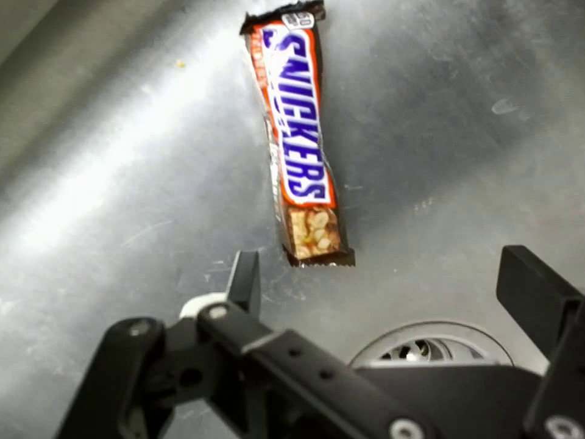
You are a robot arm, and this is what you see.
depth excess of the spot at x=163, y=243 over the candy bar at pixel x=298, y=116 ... 0.034 m
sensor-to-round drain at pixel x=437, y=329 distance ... 0.258 m
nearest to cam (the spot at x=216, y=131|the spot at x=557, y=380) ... the spot at x=557, y=380
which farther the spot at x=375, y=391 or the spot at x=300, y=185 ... the spot at x=300, y=185
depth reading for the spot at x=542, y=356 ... 0.266 m
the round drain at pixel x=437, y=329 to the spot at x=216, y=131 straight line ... 0.166 m
